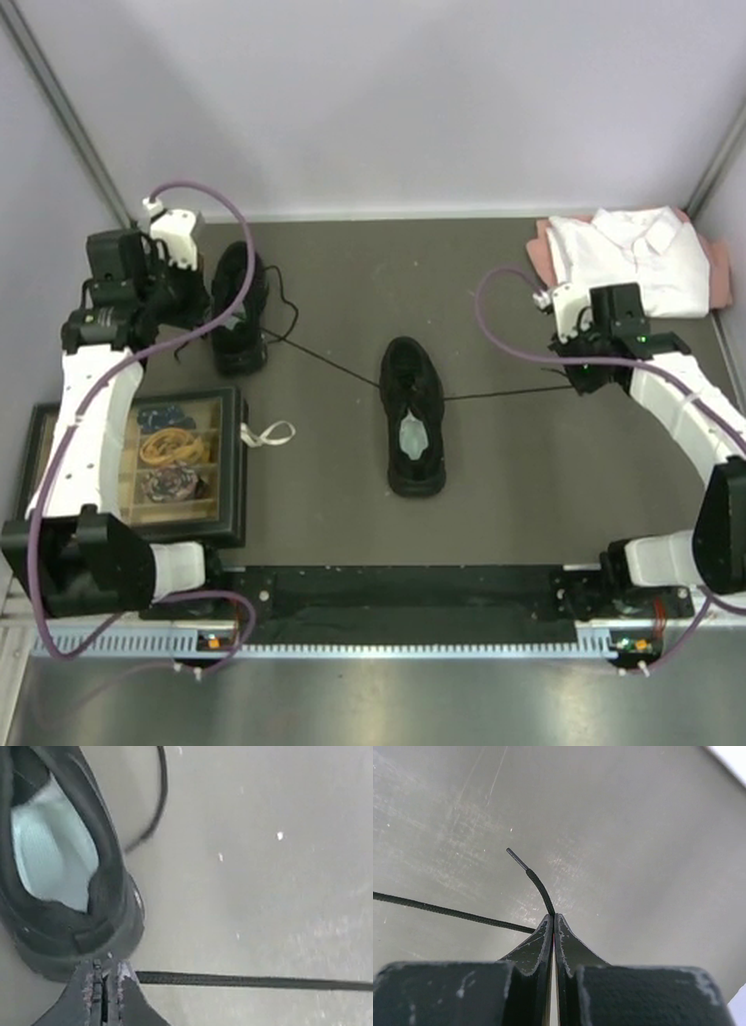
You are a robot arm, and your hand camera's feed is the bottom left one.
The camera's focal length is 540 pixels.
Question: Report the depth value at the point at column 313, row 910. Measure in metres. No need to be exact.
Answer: The camera is separated from the point at column 313, row 910 by 0.40 m.

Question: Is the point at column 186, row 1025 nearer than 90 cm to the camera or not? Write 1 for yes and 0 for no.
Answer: 1

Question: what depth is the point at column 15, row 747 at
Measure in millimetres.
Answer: The range from the camera to the point at column 15, row 747 is 282 mm.

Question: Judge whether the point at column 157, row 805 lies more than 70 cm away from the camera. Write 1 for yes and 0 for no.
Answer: 0

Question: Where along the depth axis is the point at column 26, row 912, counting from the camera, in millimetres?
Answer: The distance between the lens and the point at column 26, row 912 is 272 mm.

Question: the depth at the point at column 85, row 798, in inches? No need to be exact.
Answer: The range from the camera to the point at column 85, row 798 is 12 in.

